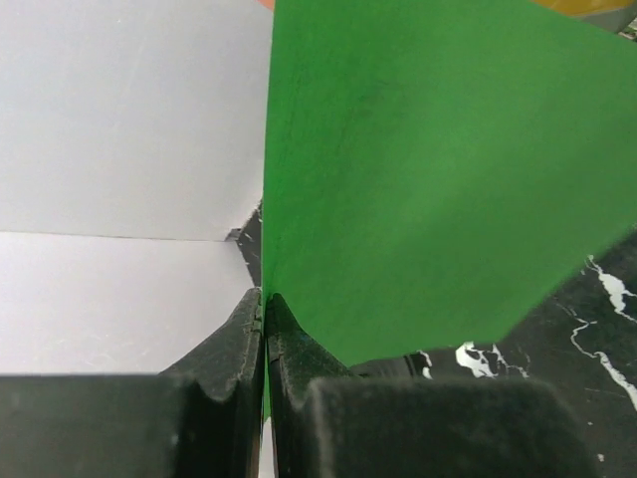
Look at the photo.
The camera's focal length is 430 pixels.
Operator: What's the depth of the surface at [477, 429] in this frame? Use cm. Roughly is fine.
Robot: approximately 3 cm
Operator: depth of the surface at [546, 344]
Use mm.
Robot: approximately 355 mm
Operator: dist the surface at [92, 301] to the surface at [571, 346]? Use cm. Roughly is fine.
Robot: approximately 52 cm
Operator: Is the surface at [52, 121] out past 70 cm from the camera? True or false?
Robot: false
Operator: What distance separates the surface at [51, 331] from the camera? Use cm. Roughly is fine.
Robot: approximately 48 cm
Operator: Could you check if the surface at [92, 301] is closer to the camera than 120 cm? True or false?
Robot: true
